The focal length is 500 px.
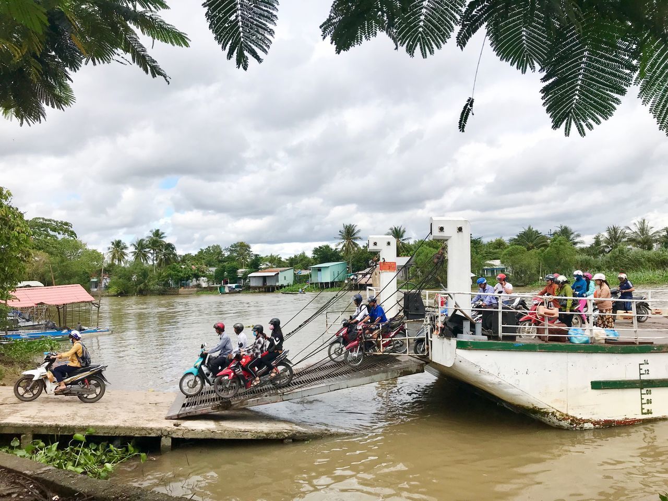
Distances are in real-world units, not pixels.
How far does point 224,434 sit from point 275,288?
59.5 meters

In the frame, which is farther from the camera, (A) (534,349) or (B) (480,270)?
(B) (480,270)

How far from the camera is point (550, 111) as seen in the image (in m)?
1.36

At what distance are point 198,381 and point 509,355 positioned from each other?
513 centimetres

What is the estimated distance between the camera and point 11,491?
364 centimetres

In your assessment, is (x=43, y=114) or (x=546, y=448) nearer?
(x=43, y=114)

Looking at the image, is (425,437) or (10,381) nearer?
(425,437)

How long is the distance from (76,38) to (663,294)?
102 feet

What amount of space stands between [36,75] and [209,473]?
5.66 m

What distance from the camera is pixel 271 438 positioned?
7.51m

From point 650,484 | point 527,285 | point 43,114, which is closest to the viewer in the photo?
point 43,114

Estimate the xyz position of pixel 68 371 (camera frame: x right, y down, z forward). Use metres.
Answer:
(-4.51, 2.06, 8.57)

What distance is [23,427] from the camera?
672 centimetres

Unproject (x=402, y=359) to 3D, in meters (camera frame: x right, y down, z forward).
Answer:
(1.21, 1.94, 8.95)

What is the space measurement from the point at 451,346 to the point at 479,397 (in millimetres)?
3017

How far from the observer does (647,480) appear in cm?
607

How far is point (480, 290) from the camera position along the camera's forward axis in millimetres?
9344

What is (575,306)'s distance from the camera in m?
9.09

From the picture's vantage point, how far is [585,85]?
1.29 m

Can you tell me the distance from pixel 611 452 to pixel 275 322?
5216mm

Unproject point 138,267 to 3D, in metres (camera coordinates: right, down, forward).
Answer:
(-27.45, 2.45, 70.69)

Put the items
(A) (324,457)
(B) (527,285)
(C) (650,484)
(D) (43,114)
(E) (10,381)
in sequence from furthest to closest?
(B) (527,285), (E) (10,381), (A) (324,457), (C) (650,484), (D) (43,114)

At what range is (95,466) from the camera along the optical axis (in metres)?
5.94
